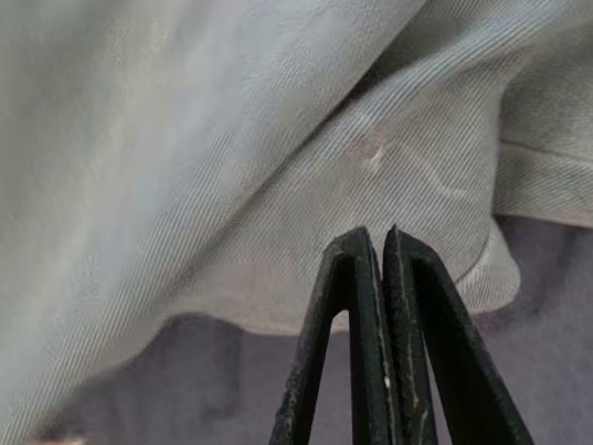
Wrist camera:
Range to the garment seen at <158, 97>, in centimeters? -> Roughly 21.4 cm.
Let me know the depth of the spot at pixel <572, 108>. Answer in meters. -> Roughly 0.215 m.
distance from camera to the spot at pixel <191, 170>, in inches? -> Roughly 7.8 in.
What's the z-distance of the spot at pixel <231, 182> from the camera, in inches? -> Roughly 7.7 in.
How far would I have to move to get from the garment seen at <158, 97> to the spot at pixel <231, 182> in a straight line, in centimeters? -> Roughly 4.0 cm.
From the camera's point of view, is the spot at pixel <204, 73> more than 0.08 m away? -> Yes.
